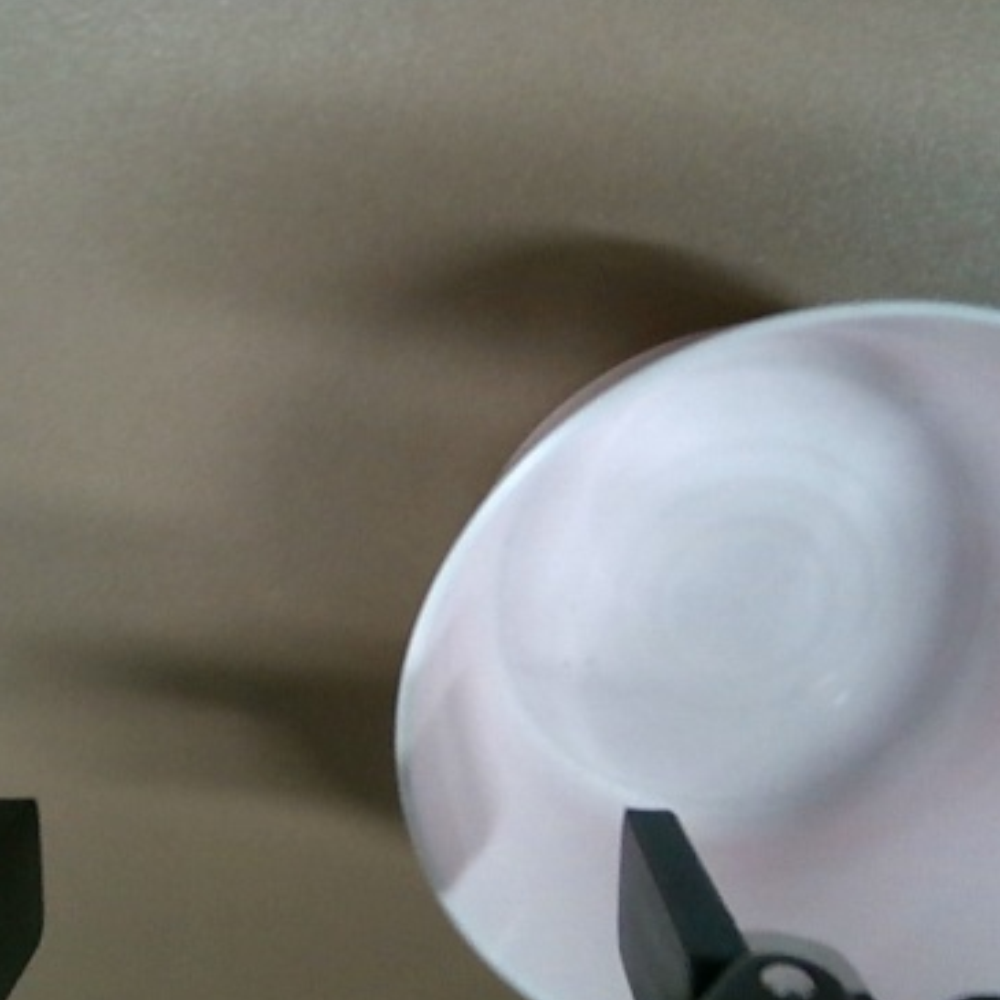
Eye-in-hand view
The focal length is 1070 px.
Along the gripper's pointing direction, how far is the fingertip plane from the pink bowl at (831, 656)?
~23 mm
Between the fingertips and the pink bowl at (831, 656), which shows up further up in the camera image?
the pink bowl at (831, 656)
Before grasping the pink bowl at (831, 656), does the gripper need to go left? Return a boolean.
false
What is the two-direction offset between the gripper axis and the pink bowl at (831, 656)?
86 mm to the right / 29 mm up
